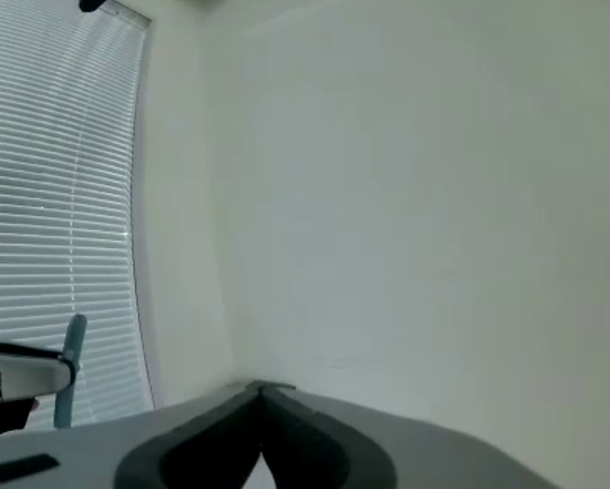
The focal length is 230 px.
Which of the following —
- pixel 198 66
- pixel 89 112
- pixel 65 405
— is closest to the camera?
pixel 65 405

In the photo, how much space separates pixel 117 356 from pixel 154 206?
1.406ft

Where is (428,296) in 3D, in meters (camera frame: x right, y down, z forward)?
(0.262, 0.103, 0.464)

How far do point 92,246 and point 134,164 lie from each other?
0.906 feet

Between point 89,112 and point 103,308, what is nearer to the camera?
point 103,308

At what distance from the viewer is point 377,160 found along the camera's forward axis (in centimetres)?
54.1

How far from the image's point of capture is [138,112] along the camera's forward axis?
0.60 meters

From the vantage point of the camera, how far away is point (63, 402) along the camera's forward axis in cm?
9.4

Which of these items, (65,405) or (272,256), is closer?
(65,405)

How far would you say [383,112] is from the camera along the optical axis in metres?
0.54

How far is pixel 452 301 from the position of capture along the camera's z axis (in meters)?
0.44

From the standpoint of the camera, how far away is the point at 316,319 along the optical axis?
1.873ft

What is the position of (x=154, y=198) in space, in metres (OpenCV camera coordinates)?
(-0.436, -0.148, 0.593)

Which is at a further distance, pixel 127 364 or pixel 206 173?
pixel 206 173

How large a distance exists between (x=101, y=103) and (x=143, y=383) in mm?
824

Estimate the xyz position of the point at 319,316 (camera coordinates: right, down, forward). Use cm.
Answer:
(4.0, 18.0, 56.9)

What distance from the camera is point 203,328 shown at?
24.66 inches

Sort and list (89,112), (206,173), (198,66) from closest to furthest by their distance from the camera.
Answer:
1. (89,112)
2. (206,173)
3. (198,66)

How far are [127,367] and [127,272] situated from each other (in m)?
0.24

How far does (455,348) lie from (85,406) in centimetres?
82.2

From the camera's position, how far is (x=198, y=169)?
2.528 feet

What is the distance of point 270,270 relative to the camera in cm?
64.8

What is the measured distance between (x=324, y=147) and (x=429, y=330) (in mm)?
503
